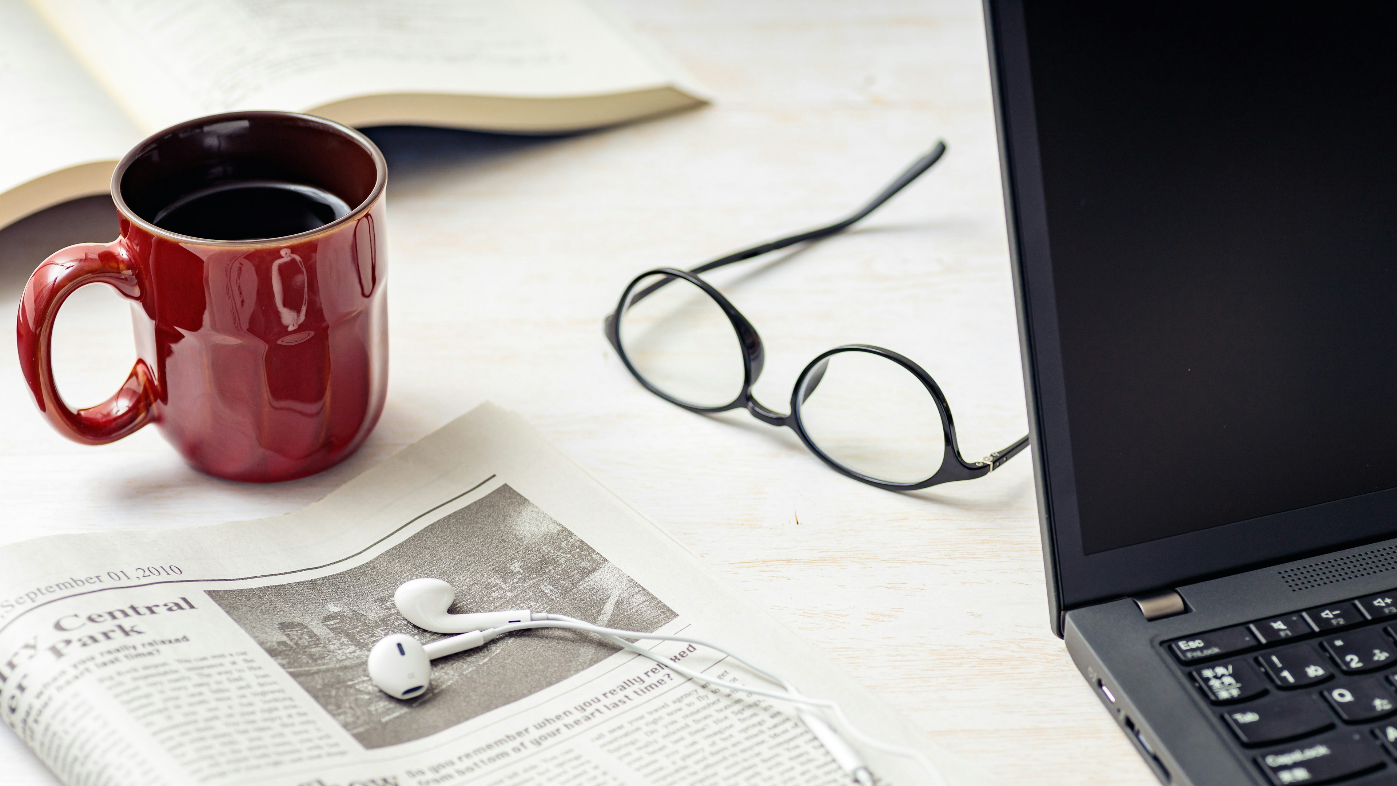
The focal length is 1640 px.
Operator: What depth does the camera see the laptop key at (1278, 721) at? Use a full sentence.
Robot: The camera sees the laptop key at (1278, 721) at a depth of 39.0 cm.
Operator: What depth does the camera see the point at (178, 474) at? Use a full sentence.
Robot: The camera sees the point at (178, 474) at a depth of 48.2 cm.
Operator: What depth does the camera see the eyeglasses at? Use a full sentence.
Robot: The camera sees the eyeglasses at a depth of 53.0 cm.
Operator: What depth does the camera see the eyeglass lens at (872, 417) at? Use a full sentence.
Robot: The camera sees the eyeglass lens at (872, 417) at a depth of 52.2 cm.
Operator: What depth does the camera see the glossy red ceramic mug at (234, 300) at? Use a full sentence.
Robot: The camera sees the glossy red ceramic mug at (234, 300) at a depth of 43.5 cm.
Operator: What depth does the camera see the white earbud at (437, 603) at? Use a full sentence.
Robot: The camera sees the white earbud at (437, 603) at a depth of 43.2 cm.
